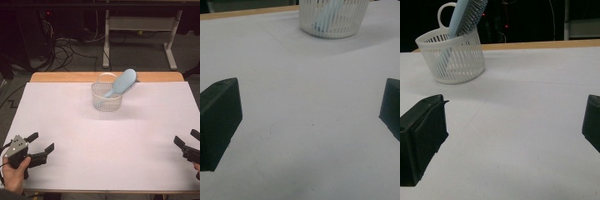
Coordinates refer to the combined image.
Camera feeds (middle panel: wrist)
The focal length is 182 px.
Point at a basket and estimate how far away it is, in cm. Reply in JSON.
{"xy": [334, 17], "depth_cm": 30.9}
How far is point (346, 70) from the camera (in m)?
0.264
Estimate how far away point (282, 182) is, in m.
0.136
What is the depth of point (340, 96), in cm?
21.8
